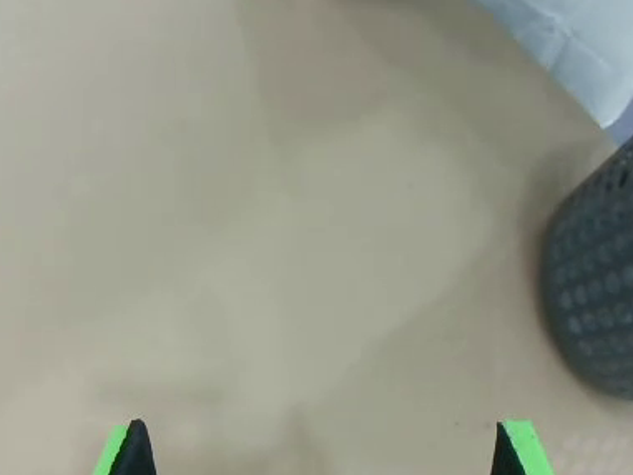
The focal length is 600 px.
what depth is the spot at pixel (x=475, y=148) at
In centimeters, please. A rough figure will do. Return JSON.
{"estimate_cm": 49}
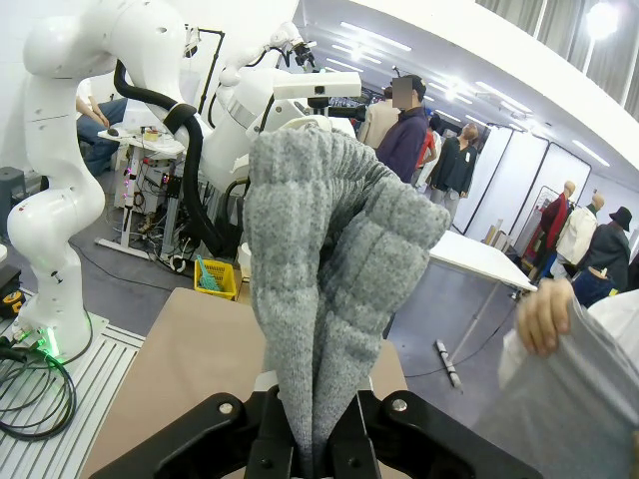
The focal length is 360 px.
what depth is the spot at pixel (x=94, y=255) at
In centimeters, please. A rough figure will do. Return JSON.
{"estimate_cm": 216}
